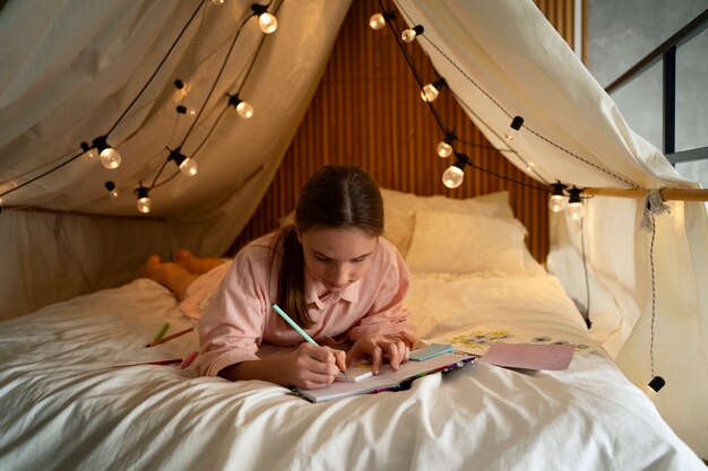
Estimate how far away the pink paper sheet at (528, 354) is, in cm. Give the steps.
Endpoints: (481, 356), (573, 357)
True size ≈ 17.9 cm
Size in pixels = sqrt((573 - 481)^2 + (357 - 356)^2) = 92 px
Focal length ≈ 550 px
Distance from the camera = focal length * true size / size in pixels = 550 * 17.9 / 92 = 107.0 cm
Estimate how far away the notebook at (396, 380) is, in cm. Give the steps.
Endpoints: (305, 398), (474, 356)
True size ≈ 30.8 cm
Size in pixels = sqrt((474 - 305)^2 + (398 - 356)^2) = 174 px
Distance from the camera = focal length * true size / size in pixels = 550 * 30.8 / 174 = 97.4 cm
